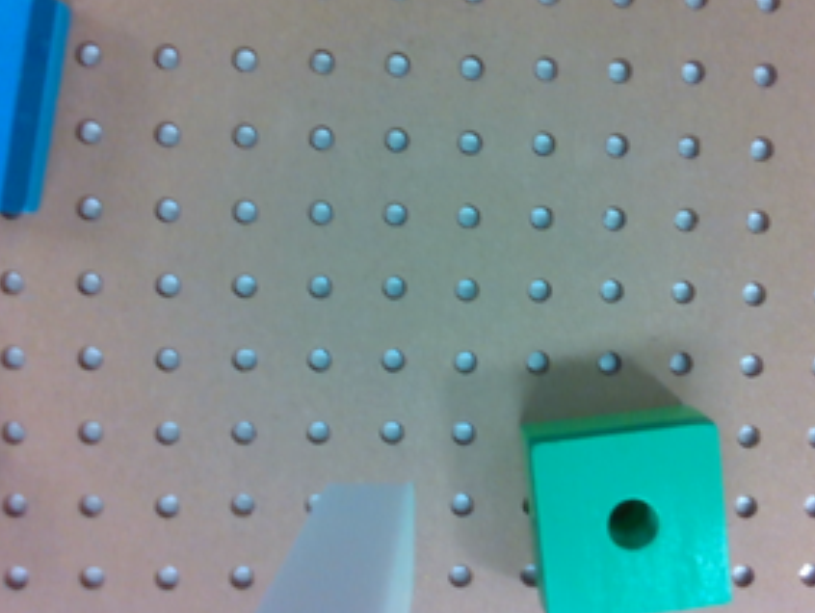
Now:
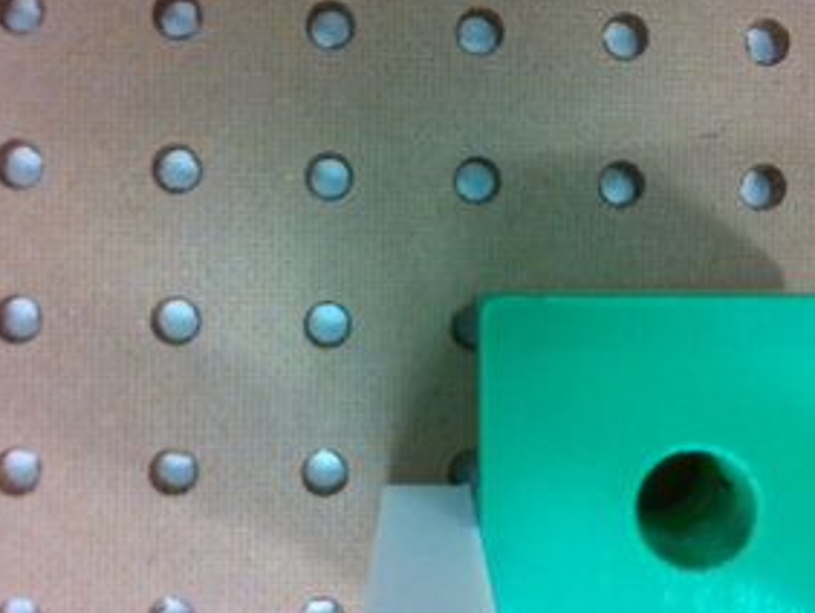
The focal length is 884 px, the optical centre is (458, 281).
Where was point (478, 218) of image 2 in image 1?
[538, 381]
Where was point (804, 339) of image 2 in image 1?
[687, 456]
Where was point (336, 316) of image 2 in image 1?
[468, 429]
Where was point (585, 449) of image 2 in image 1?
[588, 504]
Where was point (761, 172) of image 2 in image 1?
[681, 355]
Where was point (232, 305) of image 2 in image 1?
[419, 424]
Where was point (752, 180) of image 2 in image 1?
[677, 359]
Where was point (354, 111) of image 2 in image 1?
[477, 330]
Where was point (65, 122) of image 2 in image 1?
[341, 339]
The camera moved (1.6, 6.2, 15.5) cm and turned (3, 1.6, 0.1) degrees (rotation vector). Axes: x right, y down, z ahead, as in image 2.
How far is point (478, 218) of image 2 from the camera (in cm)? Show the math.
In image 1: (538, 381)
Lens distortion: small
Corrected for the turn = (538, 381) rotated by (-3, -1.6, -0.1) degrees = (514, 428)
Parallax in y = 428 − 218 = 210 px
Pixels from centre = 428 − 281 = 147 px
Depth = (focal length × move down − pixels from centre × move ahead) / parallax = (884 × 6.2 − 147 × 15.5) / 210 = (5480.8 − 2278.5) / 210 = 3202.3 / 210 = 15.2 cm
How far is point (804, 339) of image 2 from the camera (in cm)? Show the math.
In image 1: (687, 456)
Lens distortion: small
Corrected for the turn = (687, 456) rotated by (-3, -1.6, -0.1) degrees = (664, 503)
Parallax in y = 503 − 339 = 164 px
Pixels from centre = 503 − 281 = 222 px
Depth = (focal length × move down − pixels from centre × move ahead) / parallax = (884 × 6.2 − 222 × 15.5) / 164 = (5480.8 − 3441) / 164 = 2039.8 / 164 = 12.4 cm
